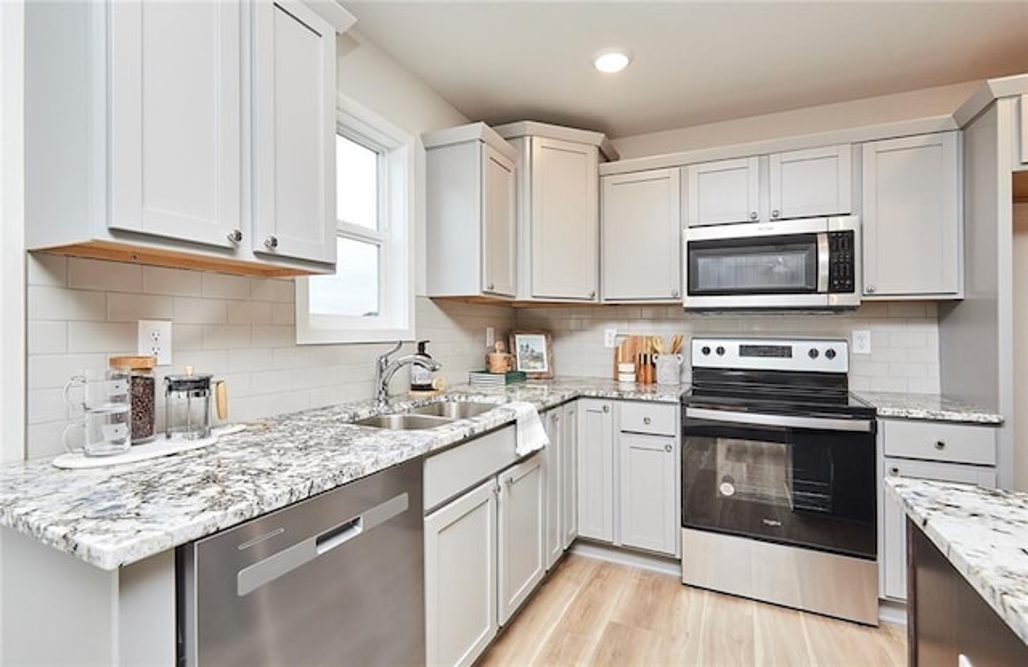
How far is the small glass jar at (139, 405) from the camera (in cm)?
133.9
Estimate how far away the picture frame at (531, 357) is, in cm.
330.1
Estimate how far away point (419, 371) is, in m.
2.465
